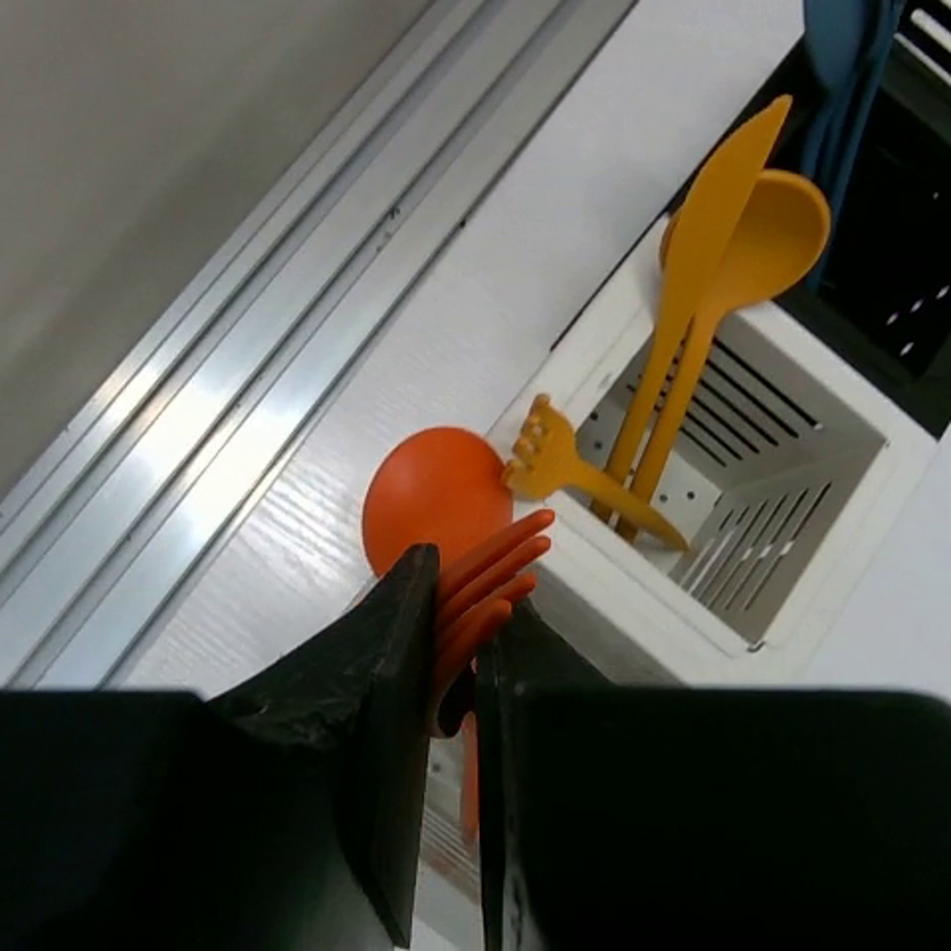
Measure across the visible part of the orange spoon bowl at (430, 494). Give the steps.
Actual span ≈ 3.4 cm
Edge pixels: (362, 505), (508, 491)
Span in pixels = √((508 - 362)² + (505 - 491)²) = 147 px
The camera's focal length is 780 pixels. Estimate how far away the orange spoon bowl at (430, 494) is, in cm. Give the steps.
Distance = focal length · actual span / span in pixels = 780 · 3.4 / 147 = 18.0 cm
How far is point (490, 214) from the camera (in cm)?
35.8
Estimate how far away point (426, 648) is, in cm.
12.2
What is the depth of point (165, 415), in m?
0.326
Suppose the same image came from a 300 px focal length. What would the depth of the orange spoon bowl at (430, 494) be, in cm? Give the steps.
Distance = focal length · actual span / span in pixels = 300 · 3.4 / 147 = 6.9 cm
